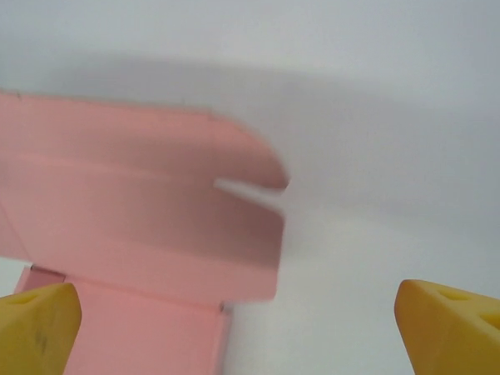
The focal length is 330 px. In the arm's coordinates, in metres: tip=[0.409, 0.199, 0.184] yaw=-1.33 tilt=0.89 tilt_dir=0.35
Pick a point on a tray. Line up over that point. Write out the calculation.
Tray: pixel (138, 334)
Where the gripper would land: (267, 312)
Error right in the picture ≈ -0.098 m
Error up in the picture ≈ -0.015 m
Picture right, in the arm's axes = (cos(yaw), sin(yaw)) = (cos(-1.33), sin(-1.33)) = (0.238, -0.971)
Picture up, in the arm's axes = (-sin(yaw), cos(yaw)) = (0.971, 0.238)
Move = error right × picture right + error up × picture up = -0.098 × (0.238, -0.971) + (-0.015) × (0.971, 0.238) = (-0.038, 0.092) m
Goal = tip + move = (0.409, 0.199) + (-0.038, 0.092) = (0.371, 0.291) m
Distance to move = √((-0.038)² + 0.092²) = 0.100 m
Lined up already (within 0.02 m)? 0.100 ≥ 0.02, so no
